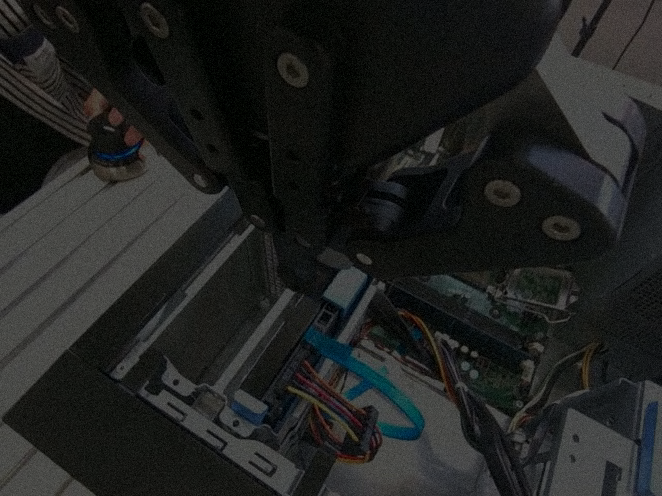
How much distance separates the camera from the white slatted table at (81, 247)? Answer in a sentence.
The distance from the camera to the white slatted table at (81, 247) is 41.6 cm.

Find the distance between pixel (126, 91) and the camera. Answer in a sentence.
From the viewpoint of this photo, pixel (126, 91) is 9.8 cm away.

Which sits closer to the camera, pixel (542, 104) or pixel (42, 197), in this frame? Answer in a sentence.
In the depth comparison of pixel (542, 104) and pixel (42, 197), the closer one is pixel (542, 104).

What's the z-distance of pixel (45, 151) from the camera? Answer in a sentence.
The estimated depth of pixel (45, 151) from the camera is 70.7 cm.

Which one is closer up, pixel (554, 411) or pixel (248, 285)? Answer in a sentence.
In this photo, of pixel (554, 411) and pixel (248, 285), the one closer to the camera is pixel (554, 411).

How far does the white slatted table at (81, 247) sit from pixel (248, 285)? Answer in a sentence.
Between pixel (248, 285) and the white slatted table at (81, 247), the distance is 20.1 cm.

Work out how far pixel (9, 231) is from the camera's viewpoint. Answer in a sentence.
From the lens, pixel (9, 231) is about 41.8 cm away.

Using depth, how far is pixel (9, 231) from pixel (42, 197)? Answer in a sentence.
Between pixel (9, 231) and pixel (42, 197), the distance is 5.0 cm.

